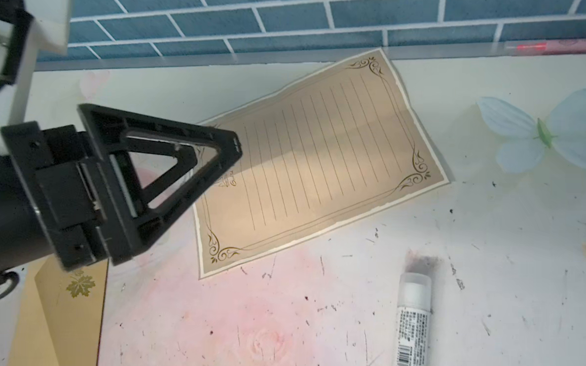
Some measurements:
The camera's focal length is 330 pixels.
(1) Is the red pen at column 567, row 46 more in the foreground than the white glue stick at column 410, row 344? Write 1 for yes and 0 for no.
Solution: 0
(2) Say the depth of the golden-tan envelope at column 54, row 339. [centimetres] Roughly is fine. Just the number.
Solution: 36
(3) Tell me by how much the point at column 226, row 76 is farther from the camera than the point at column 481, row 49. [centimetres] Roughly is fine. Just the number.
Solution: 9
